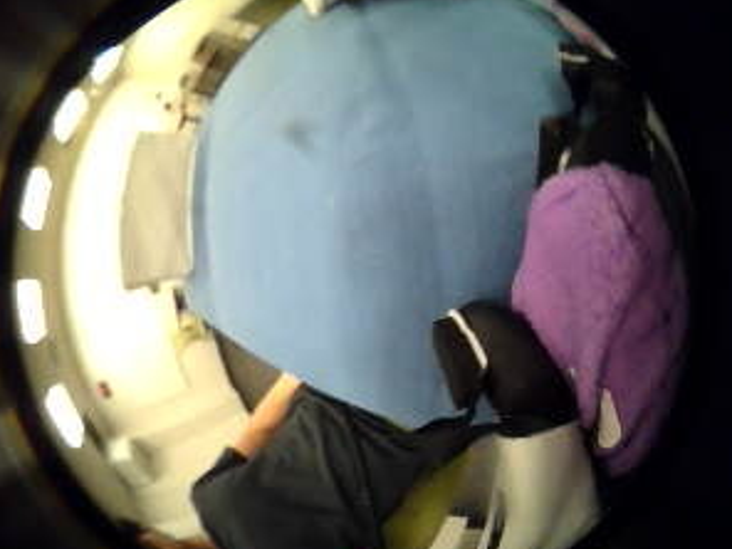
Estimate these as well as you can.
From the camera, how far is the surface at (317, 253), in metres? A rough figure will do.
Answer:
0.10 metres.
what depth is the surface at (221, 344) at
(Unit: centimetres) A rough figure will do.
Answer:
234 centimetres.
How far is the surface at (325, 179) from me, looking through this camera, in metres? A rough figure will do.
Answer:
0.09 metres.
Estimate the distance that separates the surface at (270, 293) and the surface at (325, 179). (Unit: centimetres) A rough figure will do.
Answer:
9 centimetres.
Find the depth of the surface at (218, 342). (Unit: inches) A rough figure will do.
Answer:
92 inches.
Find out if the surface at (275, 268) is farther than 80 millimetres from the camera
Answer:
Yes.
